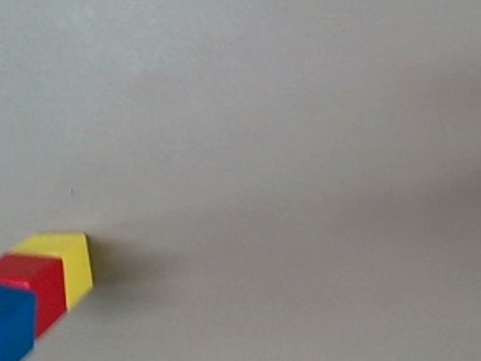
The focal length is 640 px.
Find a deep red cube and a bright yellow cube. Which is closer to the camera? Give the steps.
Deep red cube: at (27, 272), depth ≈ 47.1 cm
Bright yellow cube: at (51, 244), depth ≈ 52.6 cm
Depths: 47.1 < 52.6
Closer to the camera: deep red cube
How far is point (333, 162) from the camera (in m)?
0.499
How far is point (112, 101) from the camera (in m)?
0.508
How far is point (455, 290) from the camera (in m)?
0.515
